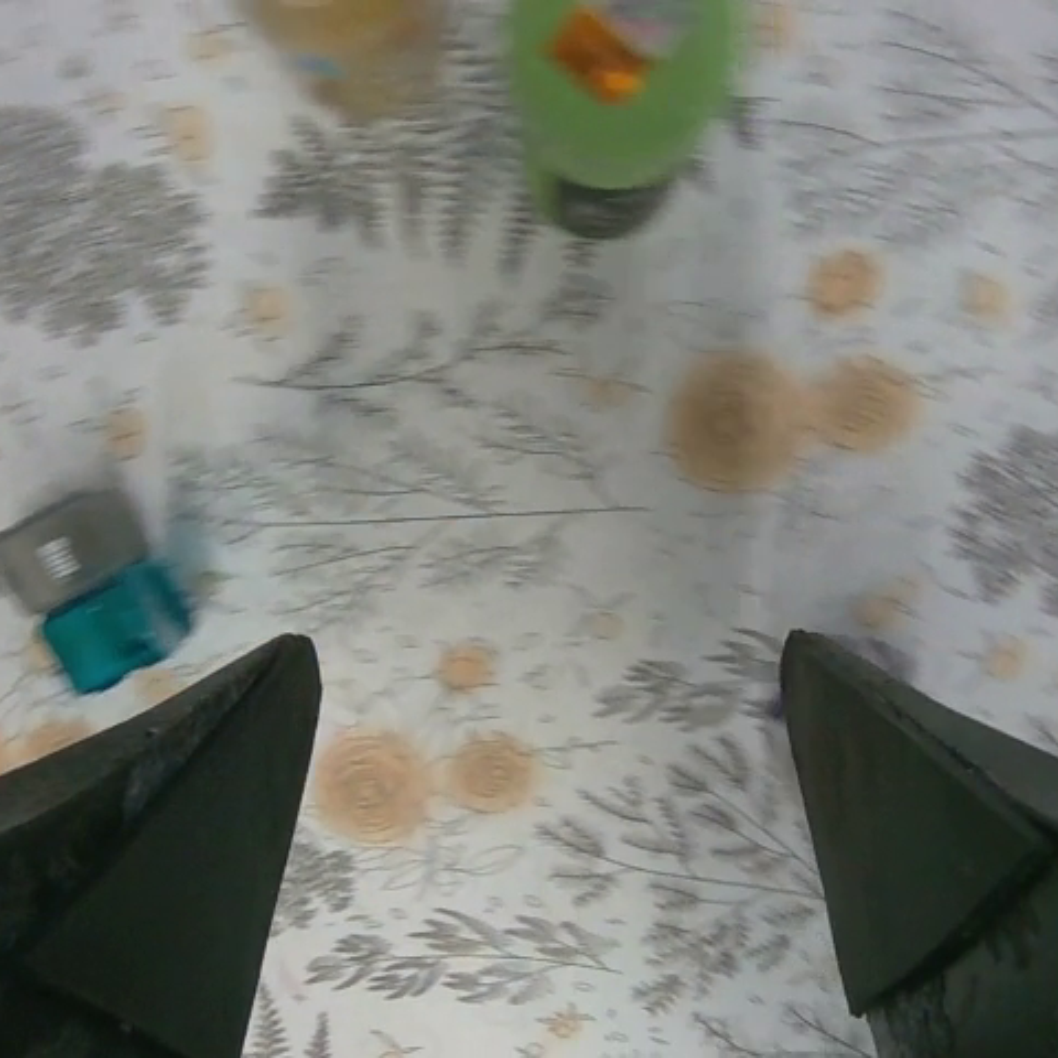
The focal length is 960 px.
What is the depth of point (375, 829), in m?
0.329
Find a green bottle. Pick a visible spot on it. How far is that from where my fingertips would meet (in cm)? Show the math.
Where the fingertips would meet: at (548, 657), depth ~ 14.9 cm
Green bottle: at (624, 65), depth ~ 19.0 cm
Forward = object depth - fingertip depth = 19.0 - 14.9 = 4.1 cm
Right of the fingertips ~ 1.5 cm
Down from the fingertips ~ -11.3 cm
Total distance = sqrt(forward**2 + right**2 + down**2) = sqrt(4.1**2 + 1.5**2 + (-11.3)**2) = 12.1 cm
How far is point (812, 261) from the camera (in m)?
0.299
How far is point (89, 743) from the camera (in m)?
0.100
